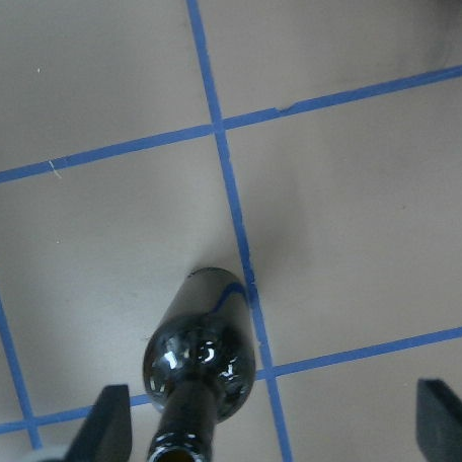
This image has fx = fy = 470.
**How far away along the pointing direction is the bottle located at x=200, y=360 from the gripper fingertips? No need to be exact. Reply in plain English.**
Moving straight along its axis, the tool tip reaches the level of the bottle located at x=200, y=360 after 4 inches.

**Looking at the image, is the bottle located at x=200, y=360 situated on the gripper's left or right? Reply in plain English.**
The side of the gripper that the bottle located at x=200, y=360 is on is the left.

